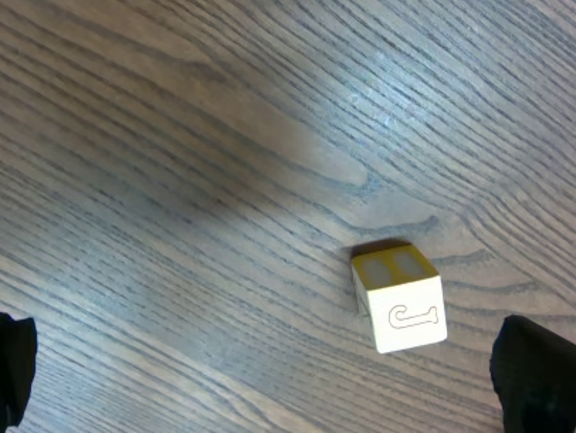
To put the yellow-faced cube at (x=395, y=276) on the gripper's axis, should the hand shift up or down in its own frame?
down
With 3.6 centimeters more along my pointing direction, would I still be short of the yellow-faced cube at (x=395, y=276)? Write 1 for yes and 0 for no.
1
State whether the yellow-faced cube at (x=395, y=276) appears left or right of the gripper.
right
